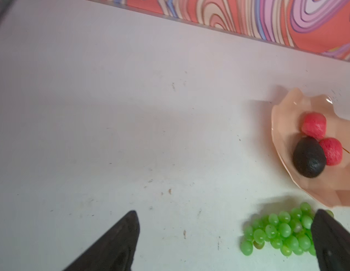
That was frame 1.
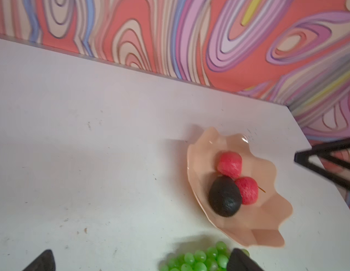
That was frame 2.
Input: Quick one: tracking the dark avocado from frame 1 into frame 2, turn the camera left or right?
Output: left
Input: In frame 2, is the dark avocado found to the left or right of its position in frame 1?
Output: left
